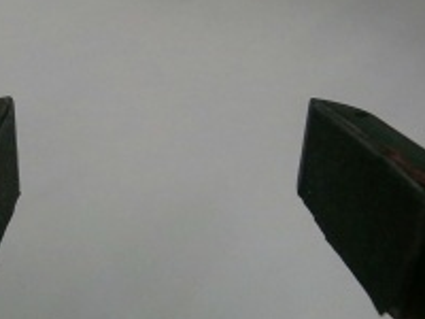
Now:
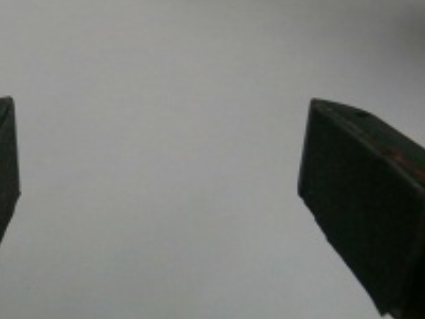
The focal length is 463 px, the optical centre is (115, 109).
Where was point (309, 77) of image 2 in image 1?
[308, 74]
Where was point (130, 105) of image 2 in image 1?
[128, 102]
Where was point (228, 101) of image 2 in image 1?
[227, 98]
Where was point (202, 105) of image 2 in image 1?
[201, 103]
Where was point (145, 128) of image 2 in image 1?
[143, 126]
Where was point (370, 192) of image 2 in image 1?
on the gripper
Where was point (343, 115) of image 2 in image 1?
on the gripper
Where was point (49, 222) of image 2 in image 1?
[46, 220]
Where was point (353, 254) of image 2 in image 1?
on the gripper
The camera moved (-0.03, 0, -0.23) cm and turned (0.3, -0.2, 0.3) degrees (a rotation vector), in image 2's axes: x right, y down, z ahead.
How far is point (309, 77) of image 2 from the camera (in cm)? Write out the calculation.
Match in image 1: (308, 74)
Lens distortion: small
With the camera's turn undone = (308, 74) rotated by (-0.3, 0.2, -0.3) degrees = (310, 75)
Disparity in y = 75 − 77 = -2 px, too small to triangulate
Depth ≈ 29.6 cm
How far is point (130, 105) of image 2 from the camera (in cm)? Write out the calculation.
Match in image 1: (128, 102)
Lens distortion: small
With the camera's turn undone = (128, 102) rotated by (-0.3, 0.2, -0.3) degrees = (130, 104)
Disparity in y = 104 − 105 = -1 px, too small to triangulate
Depth ≈ 25.7 cm
